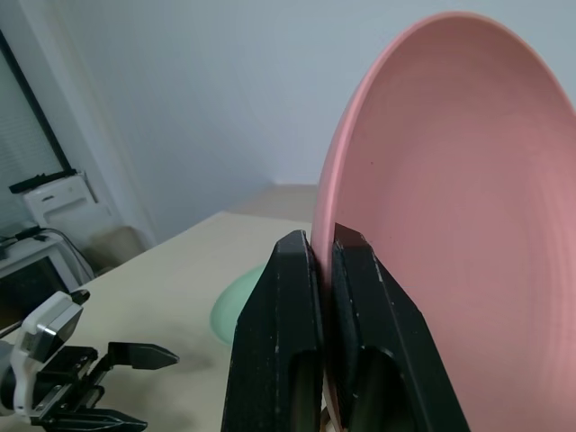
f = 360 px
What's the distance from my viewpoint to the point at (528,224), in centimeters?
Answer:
The camera is 16.4 centimeters from the point at (528,224).
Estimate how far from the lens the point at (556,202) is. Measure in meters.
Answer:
About 0.169 meters.
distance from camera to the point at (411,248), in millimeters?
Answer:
129 millimeters from the camera.
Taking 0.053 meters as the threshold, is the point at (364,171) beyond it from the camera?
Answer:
Yep.
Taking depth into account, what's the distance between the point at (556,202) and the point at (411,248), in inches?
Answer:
About 3.8 inches.
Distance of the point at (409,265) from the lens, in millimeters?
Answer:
Roughly 128 millimeters from the viewpoint.
